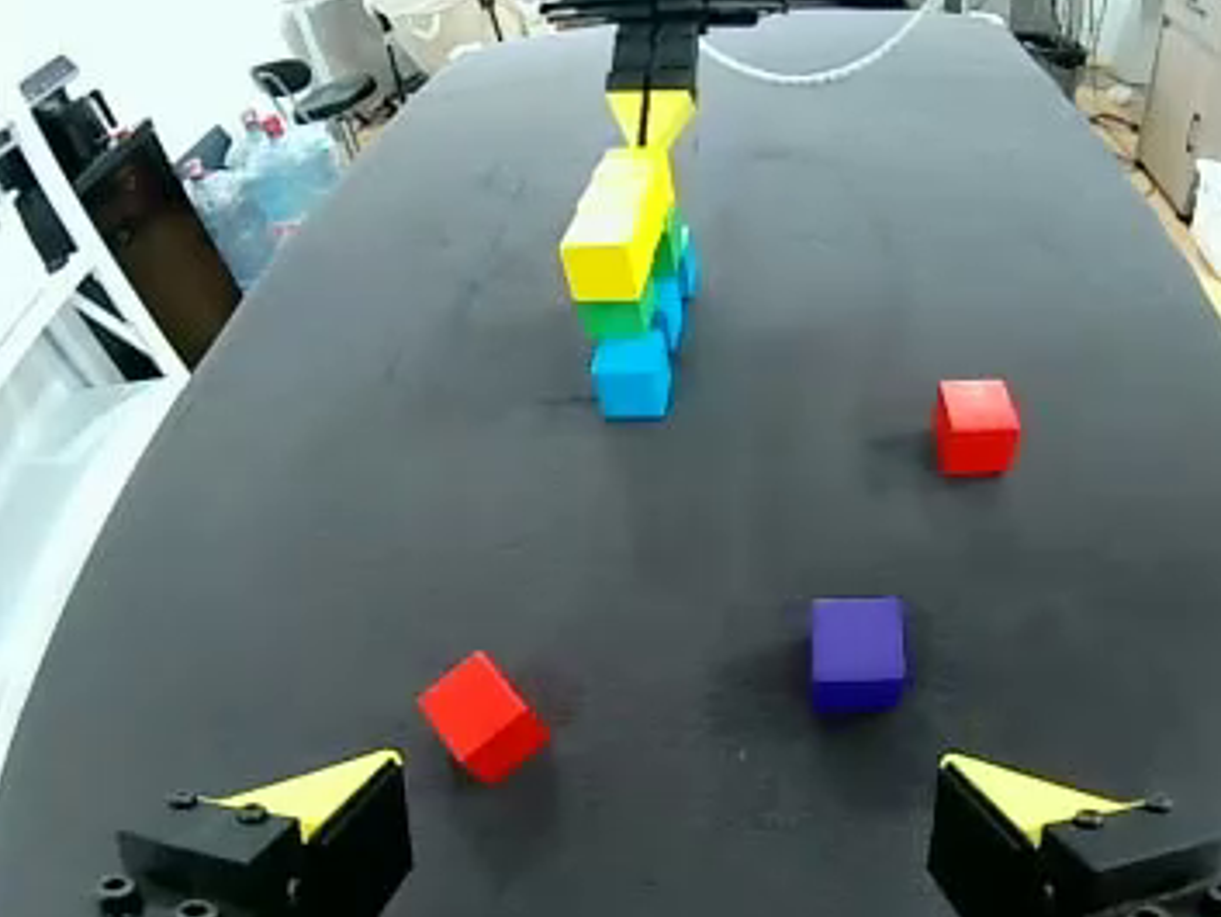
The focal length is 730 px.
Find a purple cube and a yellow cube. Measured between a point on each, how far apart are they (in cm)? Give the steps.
Purple cube: pixel (859, 659), depth ≈ 22.9 cm
Yellow cube: pixel (620, 216), depth ≈ 30.0 cm
Gap in the image plane ≈ 19.4 cm
Depth gap = 30.0 - 22.9 = 7.1 cm
Total distance = sqrt(gap in the image plane^2 + depth gap^2) = sqrt(19.4^2 + 7.1^2) = 20.7 cm
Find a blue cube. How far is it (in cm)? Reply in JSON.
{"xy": [627, 365], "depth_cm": 32.6}
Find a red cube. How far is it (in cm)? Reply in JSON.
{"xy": [475, 707], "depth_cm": 23.7}
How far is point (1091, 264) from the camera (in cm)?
38.3
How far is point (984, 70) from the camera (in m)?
0.58
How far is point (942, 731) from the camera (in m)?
0.24
